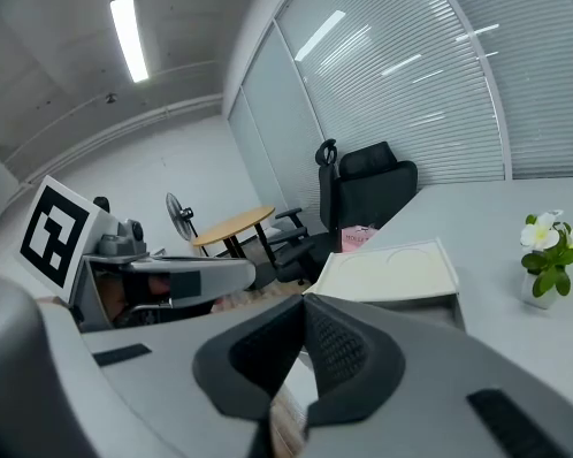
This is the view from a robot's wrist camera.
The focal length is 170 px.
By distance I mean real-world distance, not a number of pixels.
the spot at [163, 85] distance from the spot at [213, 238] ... 2.92 m
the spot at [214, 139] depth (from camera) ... 2.88 m
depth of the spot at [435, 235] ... 0.40 m
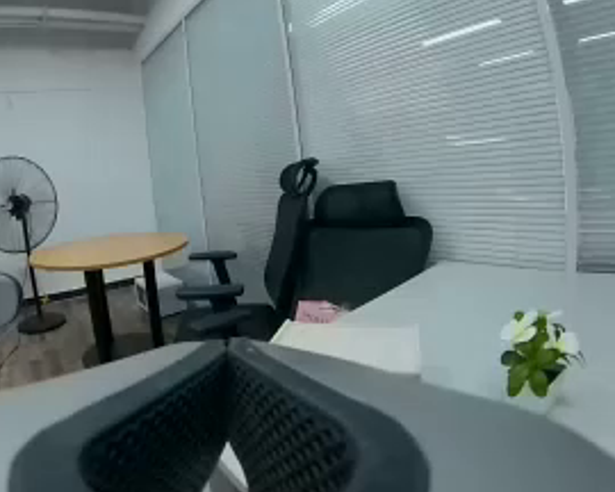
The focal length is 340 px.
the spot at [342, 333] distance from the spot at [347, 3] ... 1.30 m
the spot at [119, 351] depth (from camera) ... 2.13 m
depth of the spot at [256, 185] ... 1.95 m
